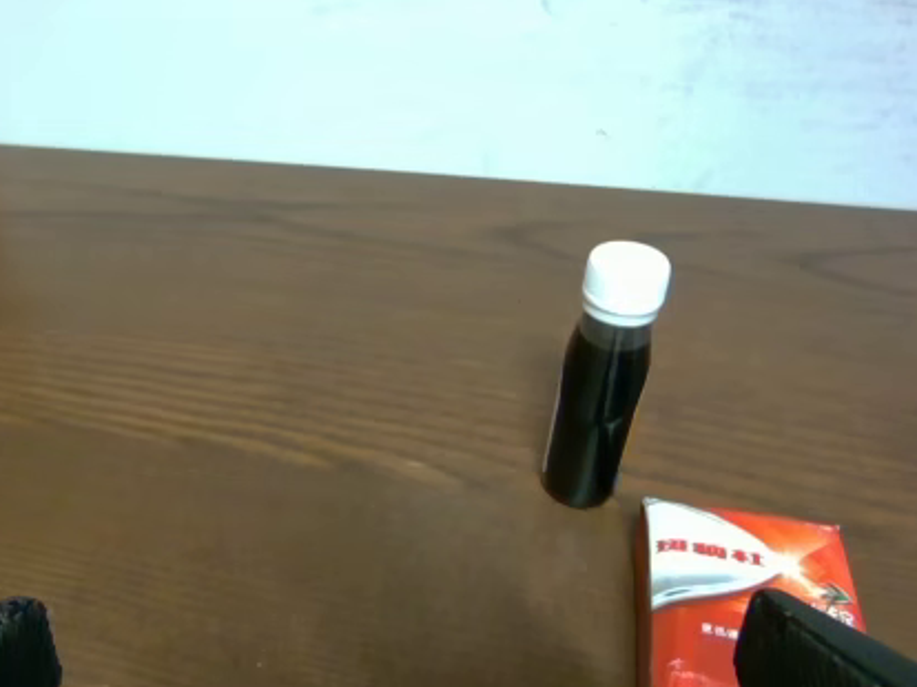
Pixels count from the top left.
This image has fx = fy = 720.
Input: Direction in the image for moving the red box at (716, 552) to the bottle? Answer up or down.
Output: up
Input: Assess: does a 40 cm forward motion of the gripper take the fingertips past the bottle?
Output: yes
Input: Which horizontal side of the robot's hand does the red box at (716, 552) occupy in the photo?
Output: right
Input: Does a move to the right take the gripper away from the bottle?
Output: no
